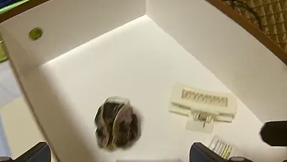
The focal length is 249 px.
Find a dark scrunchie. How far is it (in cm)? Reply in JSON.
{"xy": [116, 123], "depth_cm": 26.0}
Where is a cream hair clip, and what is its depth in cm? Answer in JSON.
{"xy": [203, 103], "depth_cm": 30.0}
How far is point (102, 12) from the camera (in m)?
0.378
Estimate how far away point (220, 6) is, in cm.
28.5
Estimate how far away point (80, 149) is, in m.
0.297
